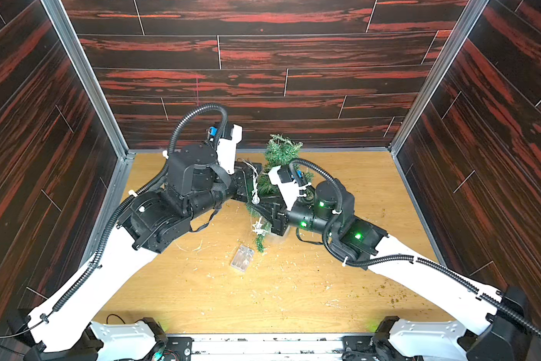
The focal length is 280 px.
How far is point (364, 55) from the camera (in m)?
0.919
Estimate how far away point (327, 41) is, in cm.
88.0
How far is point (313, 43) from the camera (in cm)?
88.5
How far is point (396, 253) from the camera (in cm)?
50.0
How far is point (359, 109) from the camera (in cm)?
108.5
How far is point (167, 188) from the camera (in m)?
0.441
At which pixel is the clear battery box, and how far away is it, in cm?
(242, 257), 91.2 cm
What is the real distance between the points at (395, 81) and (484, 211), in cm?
50.6
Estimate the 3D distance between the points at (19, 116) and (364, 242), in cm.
84.0
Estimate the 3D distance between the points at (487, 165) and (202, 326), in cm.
90.5
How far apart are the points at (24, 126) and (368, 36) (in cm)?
99.6
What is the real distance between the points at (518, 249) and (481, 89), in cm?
43.5
